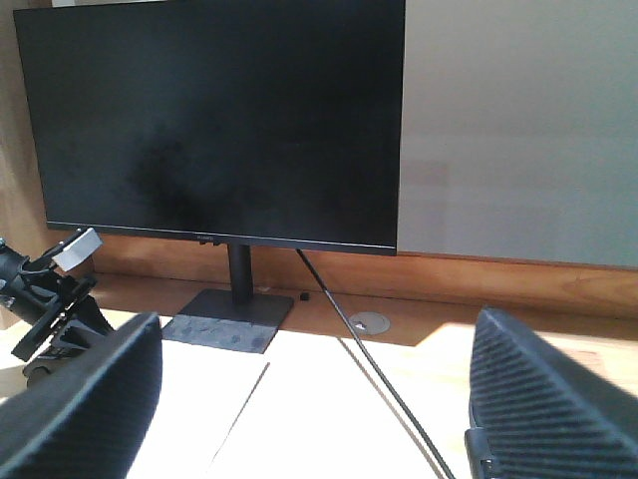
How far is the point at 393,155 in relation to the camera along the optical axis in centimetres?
59.1

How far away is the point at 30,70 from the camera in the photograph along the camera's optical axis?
69.8 centimetres

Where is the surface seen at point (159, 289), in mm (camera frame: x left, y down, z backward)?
(296, 119, -905)

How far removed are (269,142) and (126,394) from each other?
0.551 m

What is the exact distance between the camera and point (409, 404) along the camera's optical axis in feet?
1.949

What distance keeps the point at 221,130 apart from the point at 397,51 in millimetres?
242

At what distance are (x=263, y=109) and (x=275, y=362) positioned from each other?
33.8 cm

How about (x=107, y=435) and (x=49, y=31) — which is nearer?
(x=107, y=435)

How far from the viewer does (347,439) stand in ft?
1.767

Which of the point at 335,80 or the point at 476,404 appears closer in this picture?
the point at 476,404

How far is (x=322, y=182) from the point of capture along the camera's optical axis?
62.7cm

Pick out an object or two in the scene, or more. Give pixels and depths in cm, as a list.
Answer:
- paper (189, 398): 60.2 cm

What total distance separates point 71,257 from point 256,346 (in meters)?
0.273

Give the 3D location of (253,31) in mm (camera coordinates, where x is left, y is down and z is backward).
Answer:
(81, -232, -596)

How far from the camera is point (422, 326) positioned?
75.0 centimetres

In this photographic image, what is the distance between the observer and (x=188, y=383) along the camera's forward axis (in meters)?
0.629

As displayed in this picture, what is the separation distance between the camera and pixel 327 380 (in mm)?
637

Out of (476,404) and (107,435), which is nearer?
(107,435)
